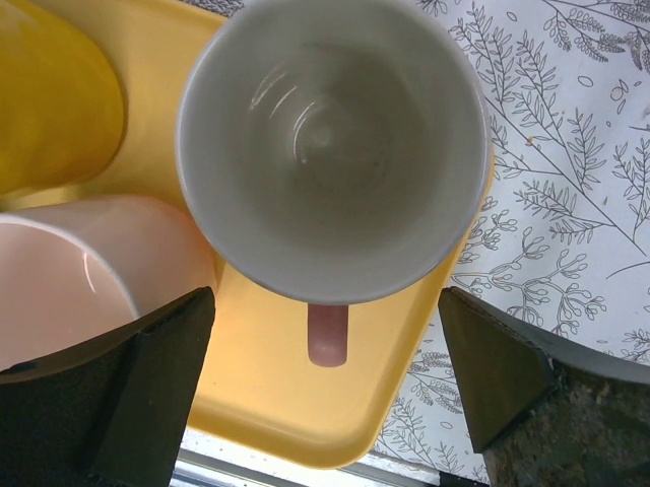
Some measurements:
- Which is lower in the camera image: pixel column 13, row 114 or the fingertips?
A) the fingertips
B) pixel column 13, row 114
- A
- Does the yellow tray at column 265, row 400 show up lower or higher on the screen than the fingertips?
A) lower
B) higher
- A
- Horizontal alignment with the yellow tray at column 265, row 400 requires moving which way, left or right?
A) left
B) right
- A
